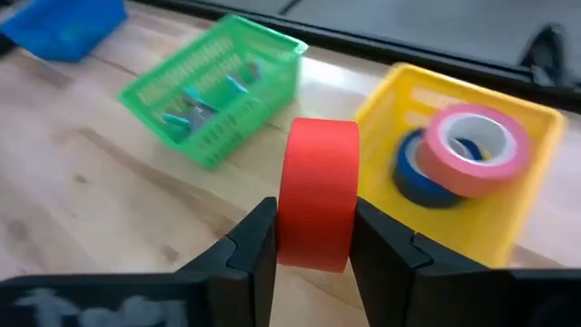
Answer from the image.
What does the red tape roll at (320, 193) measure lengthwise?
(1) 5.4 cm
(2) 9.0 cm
(1) 5.4 cm
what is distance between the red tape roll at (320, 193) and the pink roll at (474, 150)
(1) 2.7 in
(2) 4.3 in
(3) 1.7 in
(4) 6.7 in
(4) 6.7 in
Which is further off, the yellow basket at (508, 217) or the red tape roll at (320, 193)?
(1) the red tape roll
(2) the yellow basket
(2) the yellow basket
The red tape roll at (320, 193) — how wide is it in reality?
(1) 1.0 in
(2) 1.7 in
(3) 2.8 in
(1) 1.0 in
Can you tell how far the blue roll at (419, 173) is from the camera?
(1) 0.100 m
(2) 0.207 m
(2) 0.207 m
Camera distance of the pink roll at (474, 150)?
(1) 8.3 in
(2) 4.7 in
(1) 8.3 in
